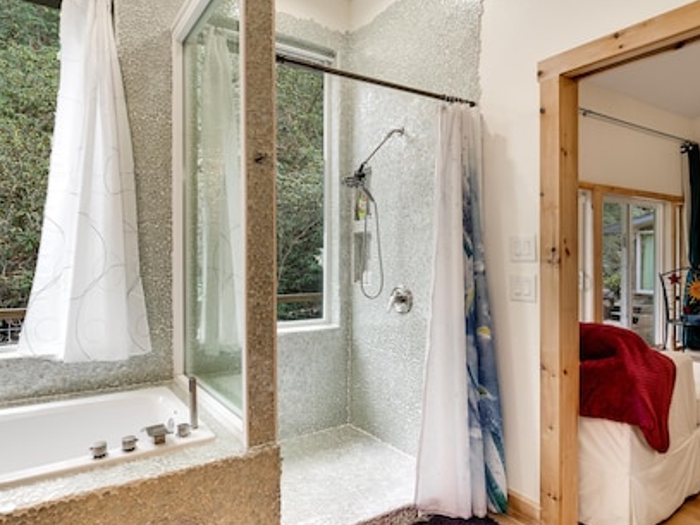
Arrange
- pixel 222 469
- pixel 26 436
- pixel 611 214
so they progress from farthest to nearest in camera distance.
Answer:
pixel 611 214 > pixel 26 436 > pixel 222 469

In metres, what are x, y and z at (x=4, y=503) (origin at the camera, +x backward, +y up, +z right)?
(-1.12, -0.69, -1.00)

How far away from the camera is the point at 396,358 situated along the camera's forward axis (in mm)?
2637

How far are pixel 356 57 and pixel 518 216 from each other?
5.32ft

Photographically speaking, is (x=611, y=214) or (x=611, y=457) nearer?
(x=611, y=457)

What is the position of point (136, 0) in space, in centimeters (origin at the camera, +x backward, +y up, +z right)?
(-212, 137, -112)

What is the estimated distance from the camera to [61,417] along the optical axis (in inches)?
71.4

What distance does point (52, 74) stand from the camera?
6.55 feet

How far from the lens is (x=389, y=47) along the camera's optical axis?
2.68 m

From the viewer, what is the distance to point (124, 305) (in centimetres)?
198

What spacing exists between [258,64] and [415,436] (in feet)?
6.91

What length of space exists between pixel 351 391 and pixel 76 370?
1.70 metres

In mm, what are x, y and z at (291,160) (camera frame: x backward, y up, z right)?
(-2760, 657, -399)

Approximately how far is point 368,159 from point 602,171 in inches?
100

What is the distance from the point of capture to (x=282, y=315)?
2.78m

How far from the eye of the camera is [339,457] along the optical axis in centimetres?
250

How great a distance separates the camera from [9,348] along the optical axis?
1888mm

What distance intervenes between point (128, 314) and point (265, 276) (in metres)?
0.98

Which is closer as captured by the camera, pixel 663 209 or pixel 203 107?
pixel 203 107

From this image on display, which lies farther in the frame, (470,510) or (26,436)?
(470,510)

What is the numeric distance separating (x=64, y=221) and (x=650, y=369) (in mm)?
2742

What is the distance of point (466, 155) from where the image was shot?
212 centimetres

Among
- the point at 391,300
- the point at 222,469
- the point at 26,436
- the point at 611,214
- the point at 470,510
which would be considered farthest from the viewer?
the point at 611,214
